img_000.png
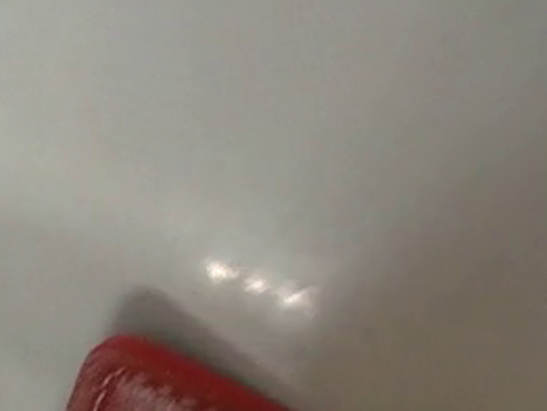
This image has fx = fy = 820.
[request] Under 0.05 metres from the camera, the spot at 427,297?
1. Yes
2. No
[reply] 2. No
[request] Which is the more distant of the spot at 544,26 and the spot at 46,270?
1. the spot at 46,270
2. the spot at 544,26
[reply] 1. the spot at 46,270
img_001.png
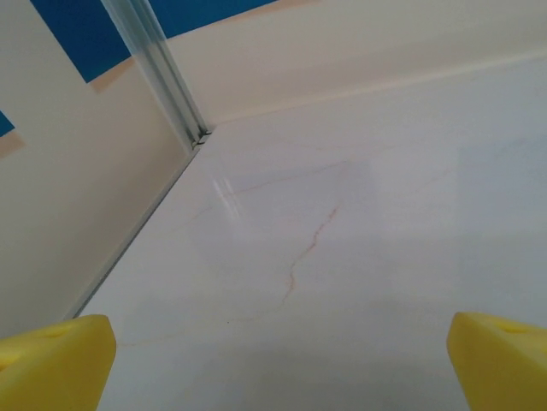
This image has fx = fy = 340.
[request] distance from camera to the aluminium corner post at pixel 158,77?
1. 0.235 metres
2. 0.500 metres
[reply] 2. 0.500 metres
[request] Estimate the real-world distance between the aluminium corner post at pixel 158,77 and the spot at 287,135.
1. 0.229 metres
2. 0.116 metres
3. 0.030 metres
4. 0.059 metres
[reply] 1. 0.229 metres
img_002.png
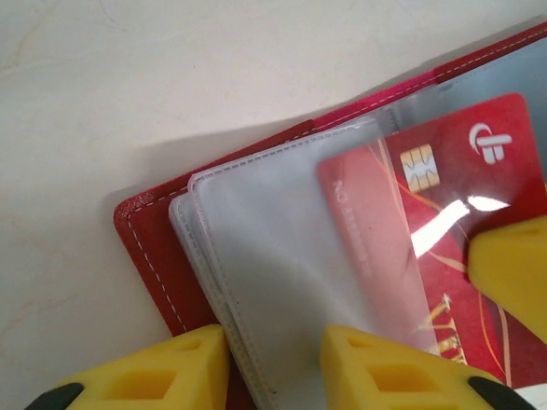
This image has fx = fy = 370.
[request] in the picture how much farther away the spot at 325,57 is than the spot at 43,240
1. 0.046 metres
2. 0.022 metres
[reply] 2. 0.022 metres
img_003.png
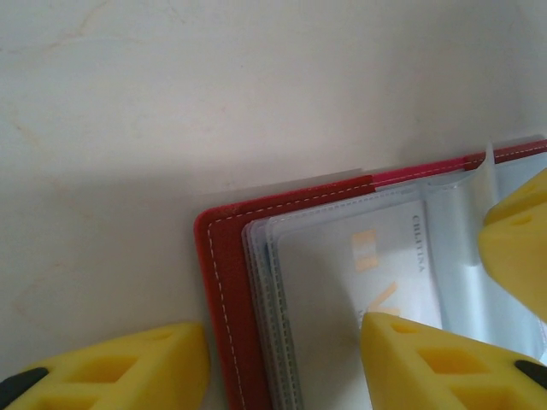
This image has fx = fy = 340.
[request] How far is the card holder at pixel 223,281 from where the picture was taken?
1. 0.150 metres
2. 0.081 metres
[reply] 2. 0.081 metres
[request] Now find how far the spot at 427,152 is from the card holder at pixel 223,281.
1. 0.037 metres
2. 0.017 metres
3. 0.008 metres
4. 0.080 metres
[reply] 4. 0.080 metres
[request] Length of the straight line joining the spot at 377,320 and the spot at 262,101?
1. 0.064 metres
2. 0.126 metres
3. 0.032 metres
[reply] 1. 0.064 metres
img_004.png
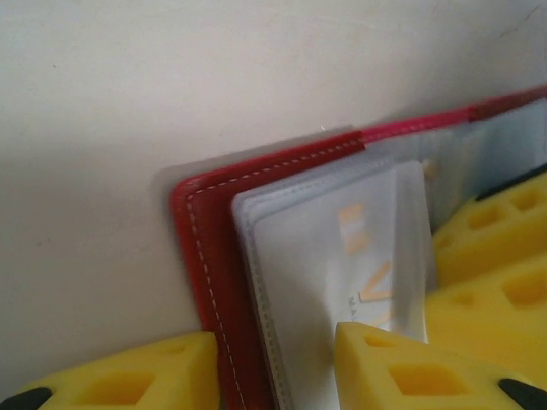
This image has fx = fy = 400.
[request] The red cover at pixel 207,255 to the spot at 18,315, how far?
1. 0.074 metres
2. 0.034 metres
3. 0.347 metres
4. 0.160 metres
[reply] 2. 0.034 metres
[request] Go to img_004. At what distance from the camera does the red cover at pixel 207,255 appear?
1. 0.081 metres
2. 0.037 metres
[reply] 1. 0.081 metres
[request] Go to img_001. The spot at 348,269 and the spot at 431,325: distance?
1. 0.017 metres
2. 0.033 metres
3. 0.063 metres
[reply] 3. 0.063 metres
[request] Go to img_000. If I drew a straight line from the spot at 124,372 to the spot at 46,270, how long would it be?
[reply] 0.015 metres.
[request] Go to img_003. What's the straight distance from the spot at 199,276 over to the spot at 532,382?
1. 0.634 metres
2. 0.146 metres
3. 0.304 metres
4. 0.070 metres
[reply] 4. 0.070 metres
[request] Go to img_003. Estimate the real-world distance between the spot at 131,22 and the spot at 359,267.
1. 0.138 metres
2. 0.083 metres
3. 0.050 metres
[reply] 2. 0.083 metres
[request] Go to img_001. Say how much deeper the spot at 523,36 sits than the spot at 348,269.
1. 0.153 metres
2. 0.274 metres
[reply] 1. 0.153 metres
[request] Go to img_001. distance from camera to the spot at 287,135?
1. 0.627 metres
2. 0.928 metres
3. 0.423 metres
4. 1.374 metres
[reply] 3. 0.423 metres
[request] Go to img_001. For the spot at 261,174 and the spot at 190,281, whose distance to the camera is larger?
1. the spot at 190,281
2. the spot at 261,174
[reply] 2. the spot at 261,174
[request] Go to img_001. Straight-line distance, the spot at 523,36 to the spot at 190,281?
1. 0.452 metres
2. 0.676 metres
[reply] 1. 0.452 metres
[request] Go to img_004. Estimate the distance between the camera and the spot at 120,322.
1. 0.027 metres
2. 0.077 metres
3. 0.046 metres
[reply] 2. 0.077 metres
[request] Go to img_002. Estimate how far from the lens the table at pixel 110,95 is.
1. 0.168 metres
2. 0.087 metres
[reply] 2. 0.087 metres
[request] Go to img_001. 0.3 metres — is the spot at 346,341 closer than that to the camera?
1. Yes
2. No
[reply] 1. Yes
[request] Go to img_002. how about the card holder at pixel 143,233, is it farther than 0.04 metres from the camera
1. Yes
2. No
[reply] 1. Yes
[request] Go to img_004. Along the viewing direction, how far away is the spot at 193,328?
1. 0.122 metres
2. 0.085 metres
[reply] 2. 0.085 metres
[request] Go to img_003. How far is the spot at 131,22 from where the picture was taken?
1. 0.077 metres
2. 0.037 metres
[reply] 1. 0.077 metres
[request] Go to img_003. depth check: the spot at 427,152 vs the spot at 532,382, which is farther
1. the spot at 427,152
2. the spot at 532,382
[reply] 1. the spot at 427,152
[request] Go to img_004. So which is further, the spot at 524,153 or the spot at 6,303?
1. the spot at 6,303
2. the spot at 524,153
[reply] 2. the spot at 524,153
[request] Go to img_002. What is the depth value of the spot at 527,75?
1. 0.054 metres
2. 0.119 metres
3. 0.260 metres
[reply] 2. 0.119 metres
